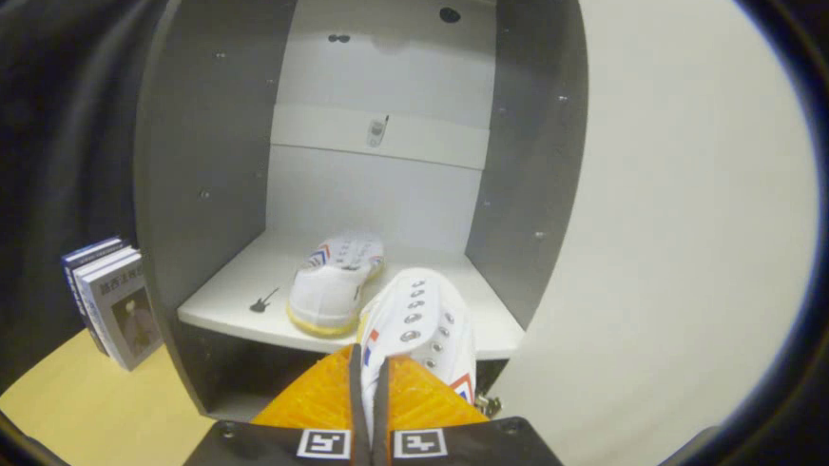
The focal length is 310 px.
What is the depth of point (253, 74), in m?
0.336
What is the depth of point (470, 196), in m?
0.488
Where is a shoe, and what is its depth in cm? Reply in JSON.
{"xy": [328, 277], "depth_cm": 24.1}
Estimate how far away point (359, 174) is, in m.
0.480
